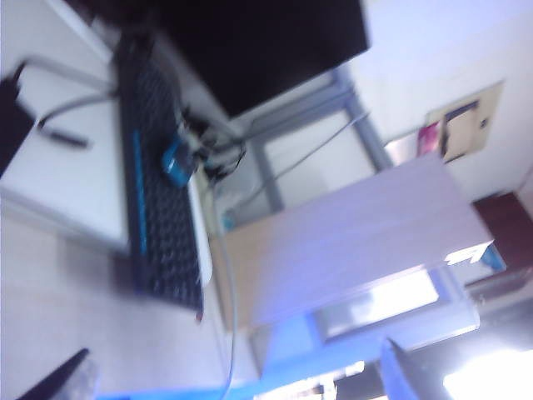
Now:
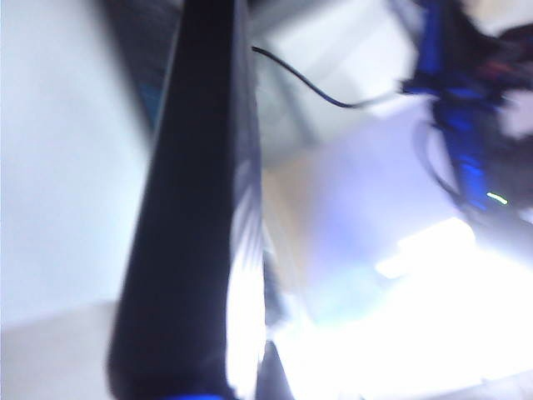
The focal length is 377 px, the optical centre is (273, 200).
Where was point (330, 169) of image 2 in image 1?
[285, 232]
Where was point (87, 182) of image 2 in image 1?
[72, 158]
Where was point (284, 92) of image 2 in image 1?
[266, 179]
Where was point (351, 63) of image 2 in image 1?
[321, 162]
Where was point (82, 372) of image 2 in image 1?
[34, 271]
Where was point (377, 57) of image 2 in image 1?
[341, 159]
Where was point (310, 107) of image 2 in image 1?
[285, 192]
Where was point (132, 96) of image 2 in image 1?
[122, 133]
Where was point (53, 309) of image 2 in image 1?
[27, 195]
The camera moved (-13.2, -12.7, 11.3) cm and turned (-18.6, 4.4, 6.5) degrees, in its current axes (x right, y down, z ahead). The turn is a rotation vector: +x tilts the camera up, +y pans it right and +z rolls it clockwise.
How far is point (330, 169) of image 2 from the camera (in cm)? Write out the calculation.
Match in image 1: (285, 232)
Lens distortion: small
With the camera's turn undone = (285, 232) rotated by (18.6, -4.4, -6.5) degrees = (252, 108)
Disparity in x = 252 − 330 = -78 px
Pixels from centre = 252 − 273 = -21 px
Depth = (focal length × move right − pixels from centre × move ahead) / disparity = (377 × (-13.2) − (-21) × 11.3) / (-78) = (-4976.4 − (-237.3)) / (-78) = -4739.1 / (-78) = 60.8 cm
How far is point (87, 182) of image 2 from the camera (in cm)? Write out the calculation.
Match in image 1: (72, 158)
Lens distortion: small
With the camera's turn undone = (72, 158) rotated by (18.6, -4.4, -6.5) degrees = (2, 49)
Disparity in y = 49 − 182 = -133 px
Pixels from centre = 49 − 200 = -151 px
Depth = (focal length × move down − pixels from centre × move ahead) / disparity = (377 × (-12.7) − (-151) × 11.3) / (-133) = (-4787.9 − (-1706.3)) / (-133) = -3081.6 / (-133) = 23.2 cm
